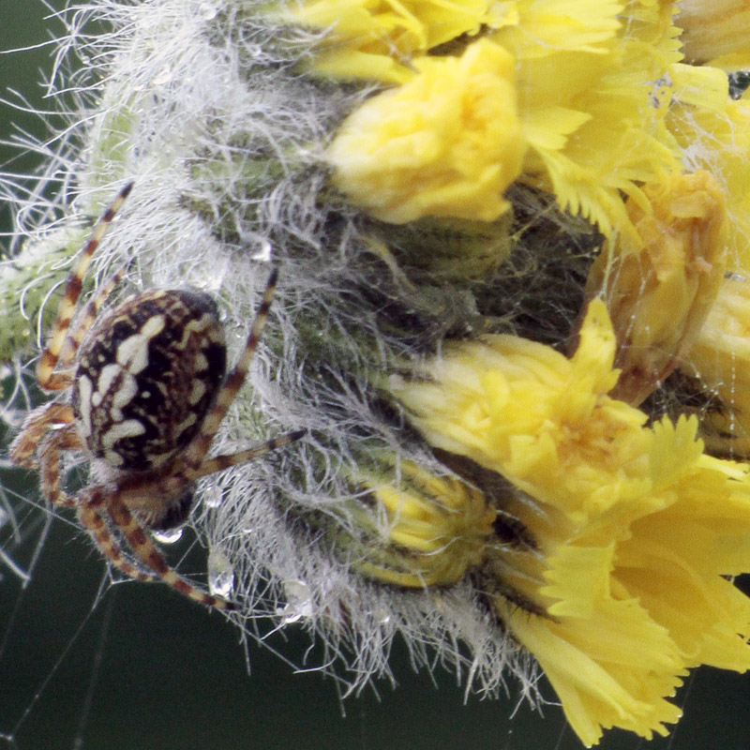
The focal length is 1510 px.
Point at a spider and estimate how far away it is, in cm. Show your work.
Pixel: (138, 412)
Edges: (130, 183), (134, 577)
Apparent size = √((134 − 130)² + (577 − 183)²) = 394 px
True size ≈ 1.8 cm
Depth = focal length × true size ÷ apparent size = 1510 × 1.8 ÷ 394 = 6.9 cm
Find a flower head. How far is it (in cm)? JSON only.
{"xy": [436, 141], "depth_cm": 5.4}
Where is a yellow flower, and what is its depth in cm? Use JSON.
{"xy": [662, 277], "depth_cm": 5.9}
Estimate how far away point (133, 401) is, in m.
0.068
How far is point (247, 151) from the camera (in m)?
0.060
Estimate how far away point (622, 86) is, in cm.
5.8
